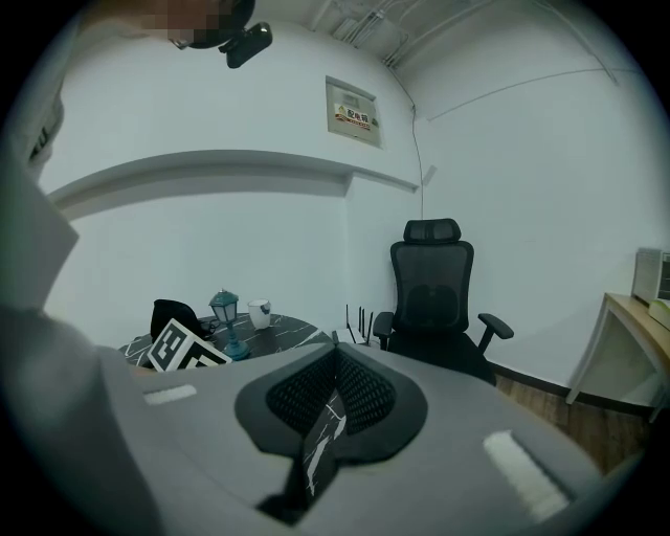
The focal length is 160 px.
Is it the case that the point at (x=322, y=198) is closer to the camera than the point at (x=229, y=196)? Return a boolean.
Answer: false
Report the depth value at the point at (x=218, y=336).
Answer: 42.9 centimeters
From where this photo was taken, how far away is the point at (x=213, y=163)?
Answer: 59.0 centimeters
